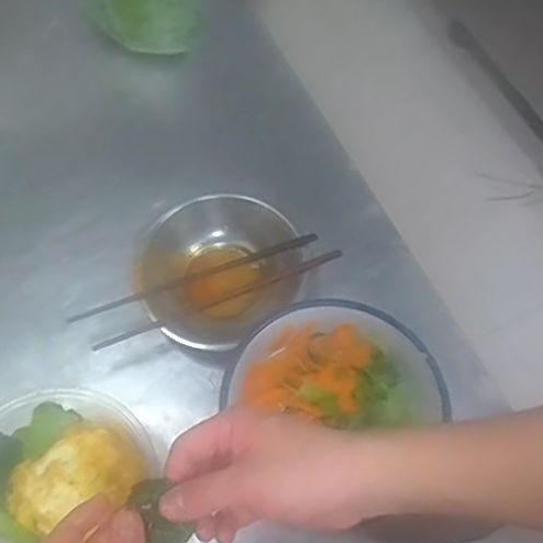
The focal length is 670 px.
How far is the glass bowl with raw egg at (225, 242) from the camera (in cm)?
66.4
